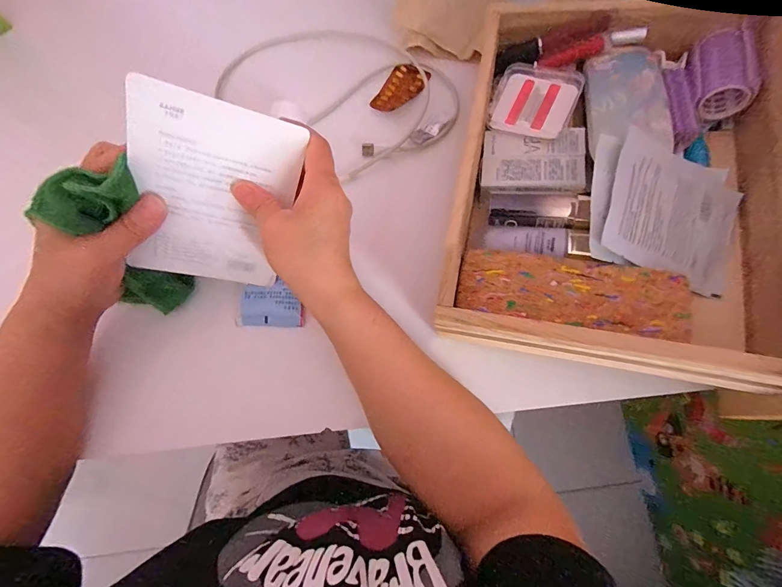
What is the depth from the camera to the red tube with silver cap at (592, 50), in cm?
35.0
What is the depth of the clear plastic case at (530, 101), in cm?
35.2
